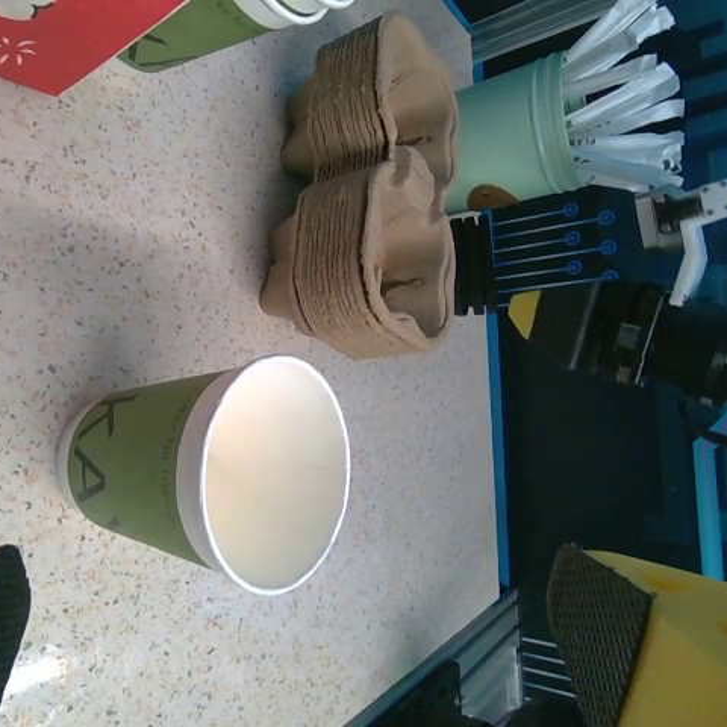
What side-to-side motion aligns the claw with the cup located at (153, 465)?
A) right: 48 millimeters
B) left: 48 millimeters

B

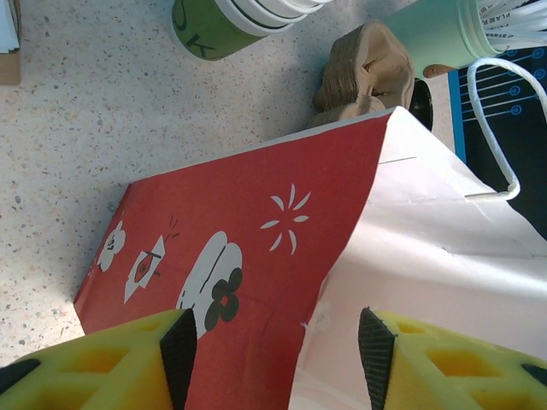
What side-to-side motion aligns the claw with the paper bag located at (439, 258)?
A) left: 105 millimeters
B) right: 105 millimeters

B

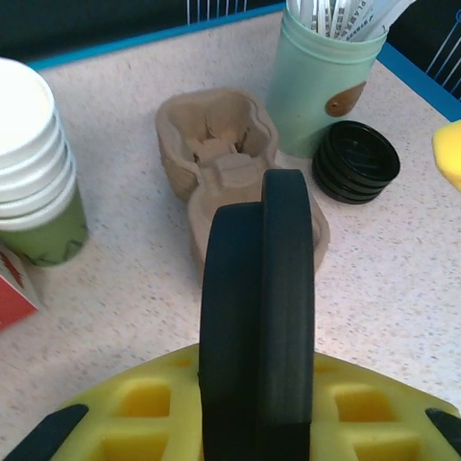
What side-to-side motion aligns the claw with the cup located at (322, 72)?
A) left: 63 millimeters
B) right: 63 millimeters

B

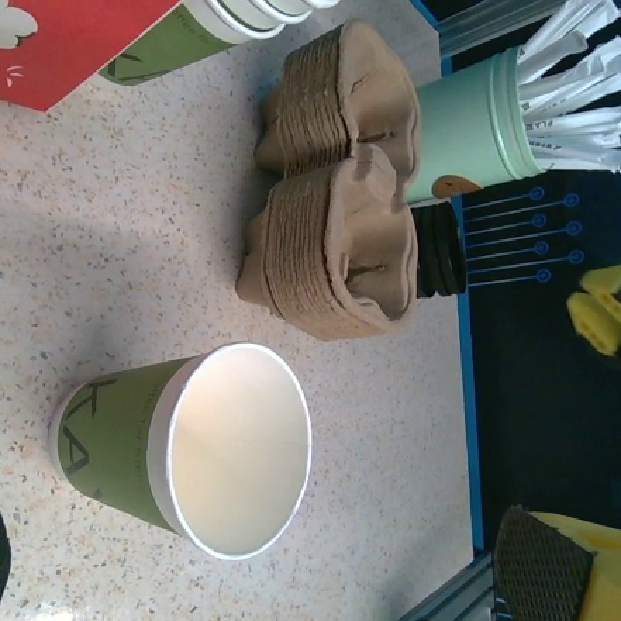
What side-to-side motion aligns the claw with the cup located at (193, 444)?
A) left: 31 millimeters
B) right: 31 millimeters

A

